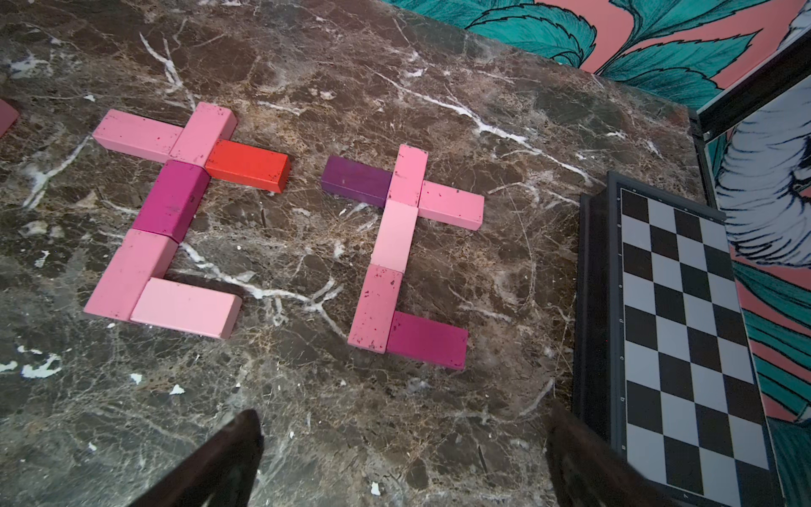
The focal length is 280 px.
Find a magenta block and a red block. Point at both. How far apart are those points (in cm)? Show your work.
Magenta block: at (173, 199), depth ~ 22.2 cm
Red block: at (243, 164), depth ~ 24.2 cm
Offset across the image ~ 5.4 cm
Depth offset = 24.2 - 22.2 = 2.0 cm
Total distance = sqrt(offset across the image**2 + depth offset**2) = sqrt(5.4**2 + 2.0**2) = 5.8 cm
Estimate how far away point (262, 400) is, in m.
0.20
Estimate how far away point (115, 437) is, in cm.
18.1
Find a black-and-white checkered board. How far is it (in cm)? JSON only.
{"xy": [697, 434], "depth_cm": 20.4}
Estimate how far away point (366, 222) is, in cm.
25.8
